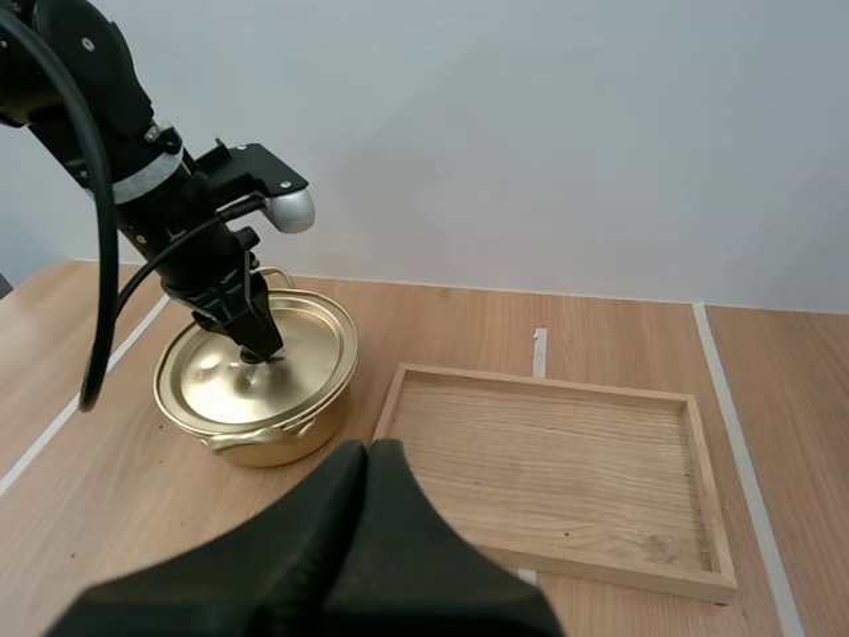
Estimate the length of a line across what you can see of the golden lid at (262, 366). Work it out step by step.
Actual span ≈ 16.5 cm
Edge pixels: (162, 409), (354, 329)
Span in the image = √((354 − 162)² + (409 − 329)²) = 208 px
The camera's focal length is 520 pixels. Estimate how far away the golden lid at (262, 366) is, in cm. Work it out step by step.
Distance from the camera = focal length × actual span / span in the image = 520 × 16.5 / 208 = 41.2 cm
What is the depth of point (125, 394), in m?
0.513
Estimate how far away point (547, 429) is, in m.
0.438
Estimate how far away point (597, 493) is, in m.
0.393
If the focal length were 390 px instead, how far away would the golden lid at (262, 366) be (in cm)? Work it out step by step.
Distance from the camera = focal length × actual span / span in the image = 390 × 16.5 / 208 = 30.9 cm
